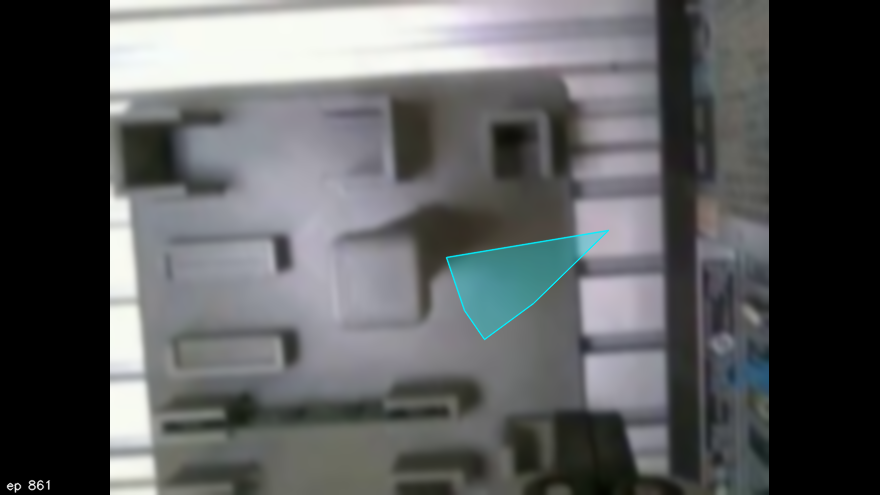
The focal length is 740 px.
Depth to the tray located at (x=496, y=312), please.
approximately 368 millimetres
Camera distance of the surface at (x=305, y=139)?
approximately 369 millimetres
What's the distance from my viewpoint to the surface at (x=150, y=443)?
approximately 406 millimetres
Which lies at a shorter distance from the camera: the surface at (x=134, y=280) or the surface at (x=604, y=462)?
the surface at (x=604, y=462)
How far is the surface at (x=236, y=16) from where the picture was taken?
approximately 375 millimetres
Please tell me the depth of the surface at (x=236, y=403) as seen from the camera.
approximately 380 millimetres
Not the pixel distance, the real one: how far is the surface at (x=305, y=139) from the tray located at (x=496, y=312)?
approximately 126 millimetres
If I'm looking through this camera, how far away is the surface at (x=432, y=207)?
approximately 364 millimetres
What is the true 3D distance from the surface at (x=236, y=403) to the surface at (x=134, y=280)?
approximately 82 millimetres
